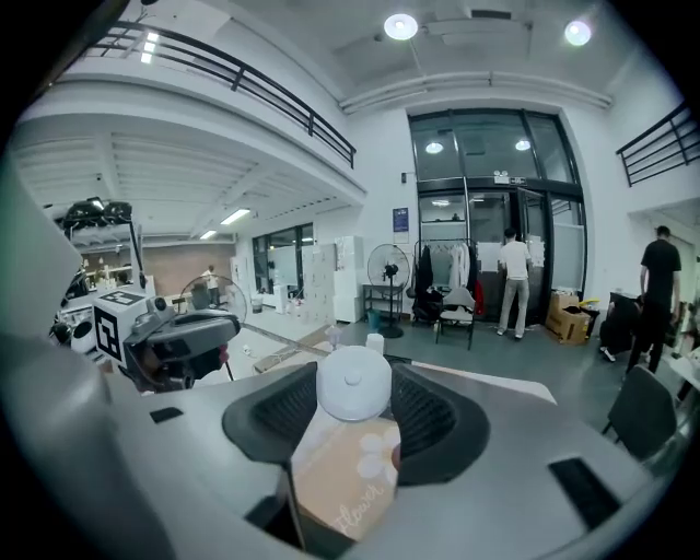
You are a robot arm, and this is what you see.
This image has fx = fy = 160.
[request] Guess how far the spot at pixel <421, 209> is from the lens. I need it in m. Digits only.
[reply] 3.05
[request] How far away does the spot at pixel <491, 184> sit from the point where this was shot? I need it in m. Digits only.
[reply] 2.27
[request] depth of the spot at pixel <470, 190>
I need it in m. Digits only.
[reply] 2.53
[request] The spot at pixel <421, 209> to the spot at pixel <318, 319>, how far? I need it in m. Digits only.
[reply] 3.27
